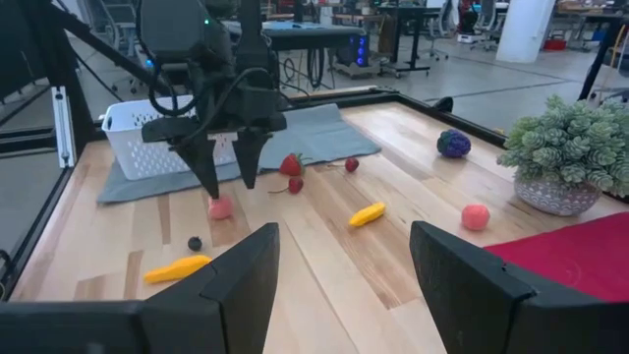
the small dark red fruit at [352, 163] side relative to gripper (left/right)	right
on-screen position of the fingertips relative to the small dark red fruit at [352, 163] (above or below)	below
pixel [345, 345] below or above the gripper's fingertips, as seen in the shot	below
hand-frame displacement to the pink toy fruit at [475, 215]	179 mm right / 118 mm down / 243 mm forward
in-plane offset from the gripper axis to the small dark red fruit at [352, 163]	47 mm right / 100 mm down
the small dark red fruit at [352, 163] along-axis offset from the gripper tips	387 mm
